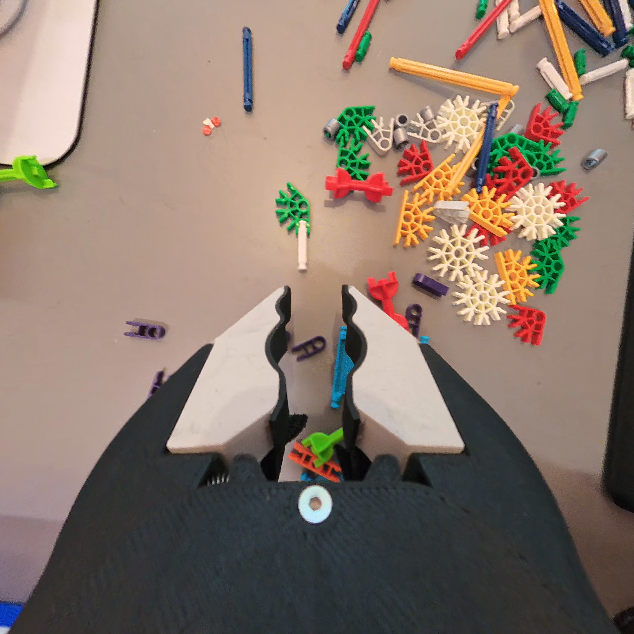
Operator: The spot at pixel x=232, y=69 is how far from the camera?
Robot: 19.0 cm
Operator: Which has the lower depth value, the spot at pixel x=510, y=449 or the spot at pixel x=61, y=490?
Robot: the spot at pixel x=510, y=449
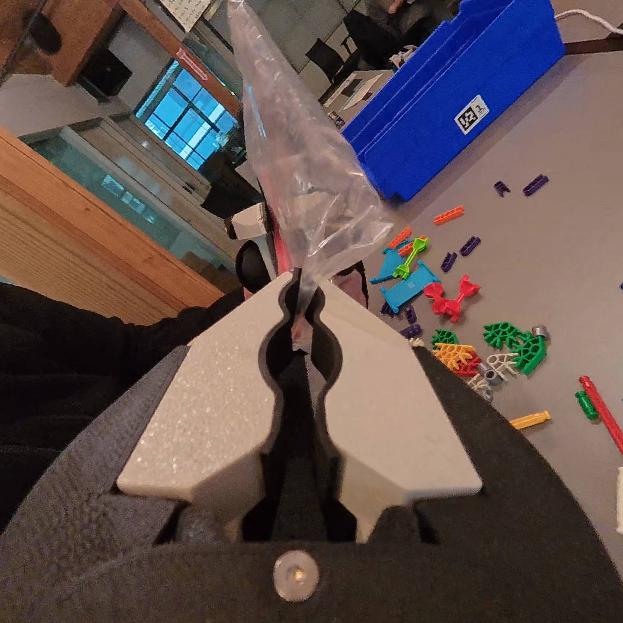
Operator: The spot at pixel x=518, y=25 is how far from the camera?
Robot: 47.6 cm
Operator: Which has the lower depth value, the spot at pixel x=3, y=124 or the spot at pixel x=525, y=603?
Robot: the spot at pixel x=525, y=603
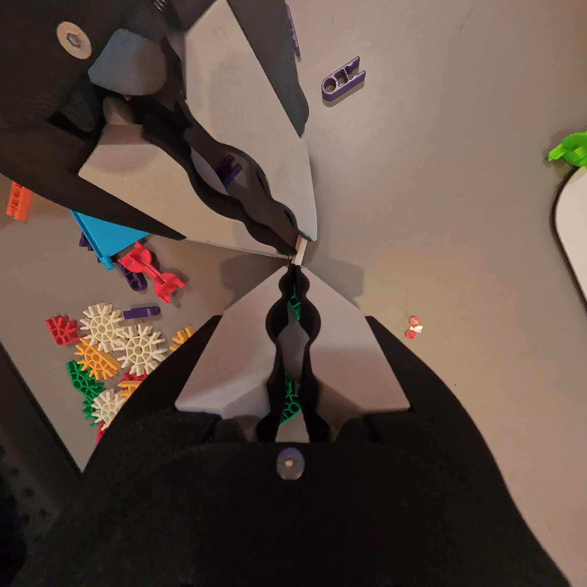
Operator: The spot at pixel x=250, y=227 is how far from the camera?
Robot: 12.0 cm
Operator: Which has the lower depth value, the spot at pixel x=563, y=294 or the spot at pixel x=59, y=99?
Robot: the spot at pixel x=59, y=99
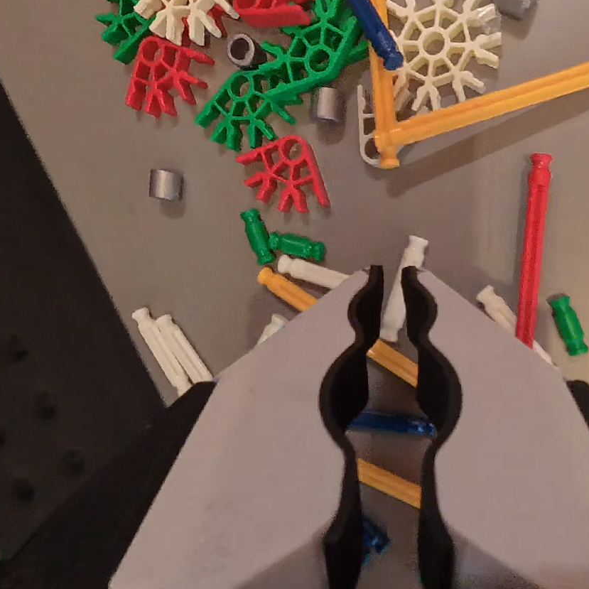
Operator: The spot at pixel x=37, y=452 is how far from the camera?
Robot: 20.8 cm
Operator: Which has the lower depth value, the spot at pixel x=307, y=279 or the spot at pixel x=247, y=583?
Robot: the spot at pixel x=247, y=583
